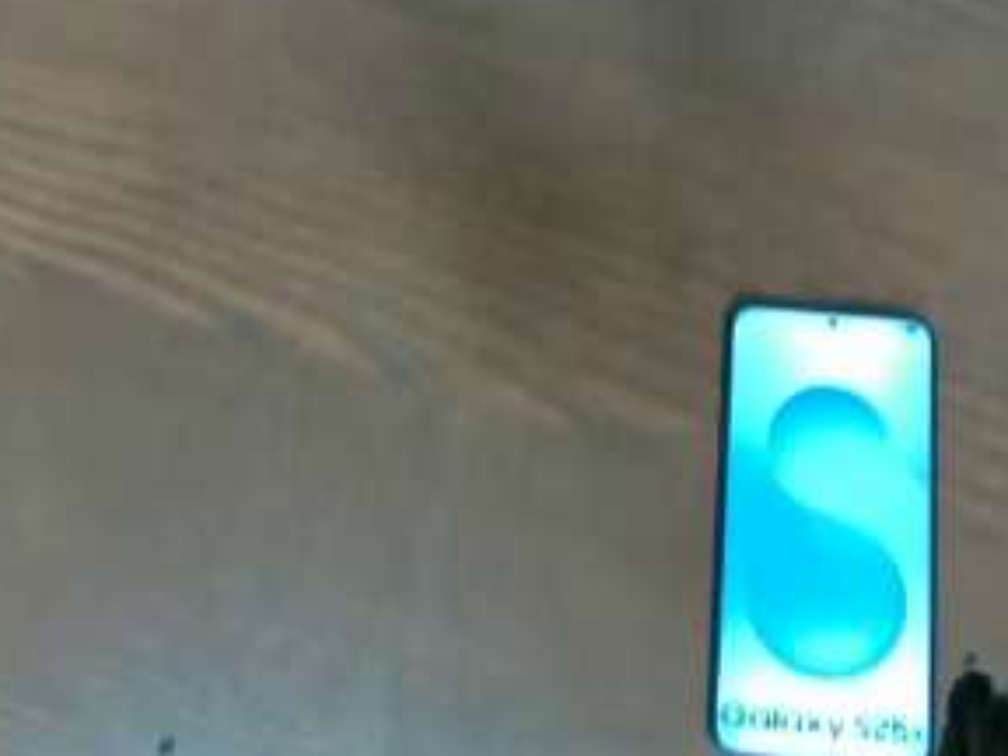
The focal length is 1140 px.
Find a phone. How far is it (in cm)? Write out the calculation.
Position in the image: (827, 544)
Edges: (718, 532), (935, 538)
Span in pixels = √((935 − 718)² + (538 − 532)²) = 217 px
True span ≈ 7.5 cm
Distance from the camera = focal length × true span / span in pixels = 1140 × 7.5 / 217 = 39.4 cm
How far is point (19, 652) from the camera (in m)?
0.40
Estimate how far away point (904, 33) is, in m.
0.45
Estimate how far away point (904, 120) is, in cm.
43.7
